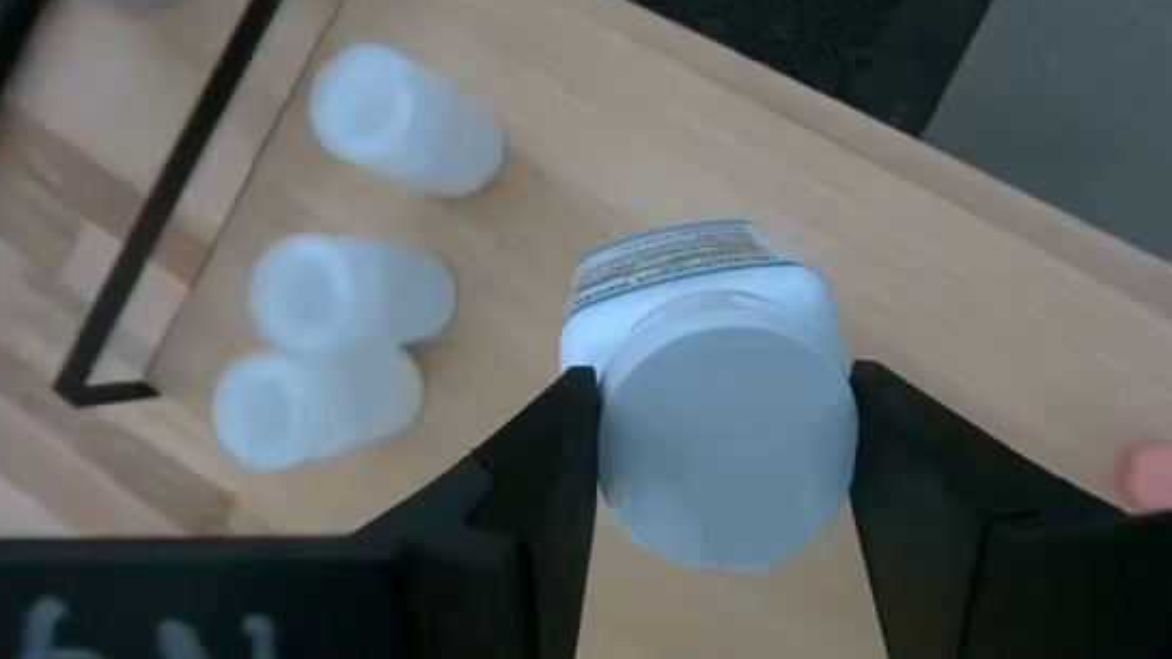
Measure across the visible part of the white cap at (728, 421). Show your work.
True size ≈ 3.7 cm
Edges: (728, 309), (728, 567)
Apparent size = 567 - 309 = 258 px
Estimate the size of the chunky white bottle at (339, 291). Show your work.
True size ≈ 6.3 cm
Edges: (250, 291), (453, 291)
Apparent size = 453 - 250 = 203 px
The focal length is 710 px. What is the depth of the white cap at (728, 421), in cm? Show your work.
Depth = focal length * true size / apparent size = 710 * 3.7 / 258 = 10.2 cm
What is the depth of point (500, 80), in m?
0.24
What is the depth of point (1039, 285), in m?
0.20
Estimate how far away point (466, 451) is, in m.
0.24
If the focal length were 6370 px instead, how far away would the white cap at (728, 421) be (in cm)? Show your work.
Depth = focal length * true size / apparent size = 6370 * 3.7 / 258 = 91.4 cm
